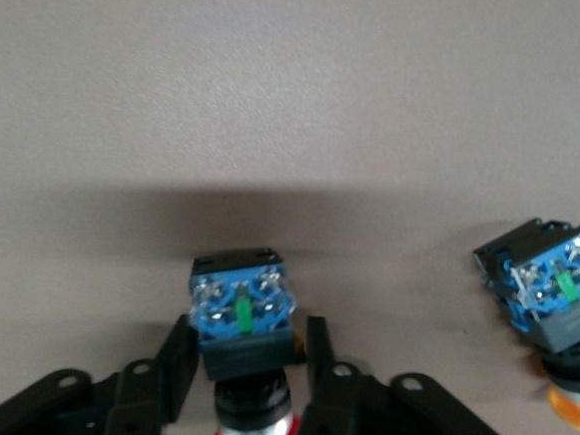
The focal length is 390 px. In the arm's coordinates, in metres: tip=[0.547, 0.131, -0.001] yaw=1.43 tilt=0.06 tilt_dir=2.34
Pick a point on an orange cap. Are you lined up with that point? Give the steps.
Orange cap: pixel (575, 412)
Spot straight below the gripper: (254, 339)
Offset right in the image ≈ 0.131 m
Offset up in the image ≈ -0.030 m
Image right, in the arm's axes = (cos(yaw), sin(yaw)) = (cos(1.43), sin(1.43)) = (0.140, 0.990)
Image up, in the arm's axes = (-sin(yaw), cos(yaw)) = (-0.990, 0.140)
Move = offset right · image right + offset up · image up = 0.131 · (0.140, 0.990) + (-0.030) · (-0.990, 0.140) = (0.048, 0.125) m
Target = tip + move = (0.547, 0.131) + (0.048, 0.125) = (0.595, 0.256) m
Length of the move = √(0.048² + 0.125²) = 0.134 m
Lined up (within 0.02 m)? 0.134 ≥ 0.02, so no
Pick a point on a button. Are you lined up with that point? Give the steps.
Button: pixel (241, 322)
Spot straight below the gripper: (254, 339)
Offset right in the image ≈ -0.003 m
Offset up in the image ≈ 0.019 m
Image right, in the arm's axes = (cos(yaw), sin(yaw)) = (cos(1.43), sin(1.43)) = (0.140, 0.990)
Image up, in the arm's axes = (-sin(yaw), cos(yaw)) = (-0.990, 0.140)
Move = offset right · image right + offset up · image up = -0.003 · (0.140, 0.990) + 0.019 · (-0.990, 0.140) = (-0.019, 0.000) m
Target = tip + move = (0.547, 0.131) + (-0.019, 0.000) = (0.528, 0.131) m
Length of the move = √((-0.019)² + 0.000²) = 0.019 m
Lined up (within 0.02 m)? 0.019 < 0.02, so yes
